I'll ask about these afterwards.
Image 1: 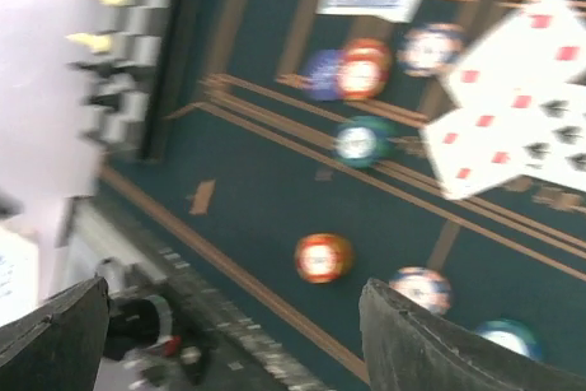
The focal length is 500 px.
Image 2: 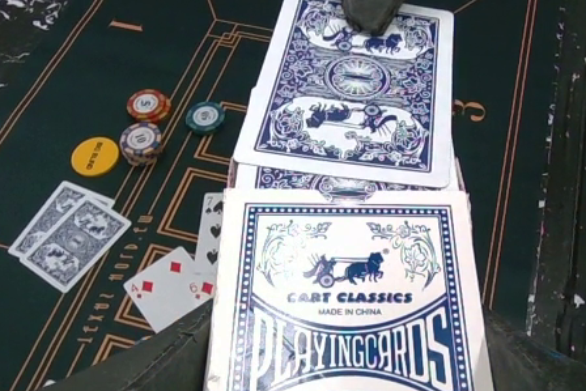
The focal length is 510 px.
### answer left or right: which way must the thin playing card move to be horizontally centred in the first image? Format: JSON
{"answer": "left"}

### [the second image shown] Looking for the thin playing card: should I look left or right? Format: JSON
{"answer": "left"}

